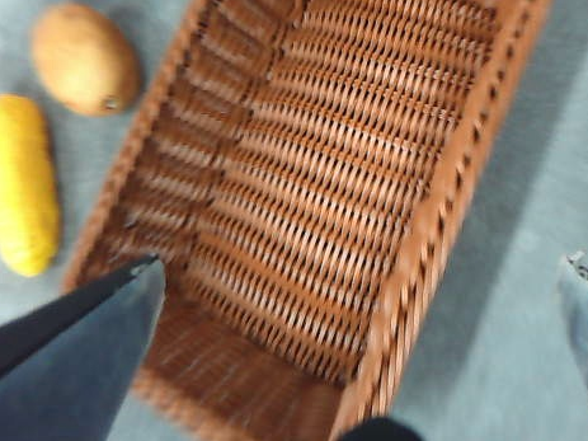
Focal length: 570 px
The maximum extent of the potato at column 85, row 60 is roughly 8 cm.
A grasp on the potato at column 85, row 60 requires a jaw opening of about 6 cm.
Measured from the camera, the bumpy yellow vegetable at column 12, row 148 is 39 cm away.
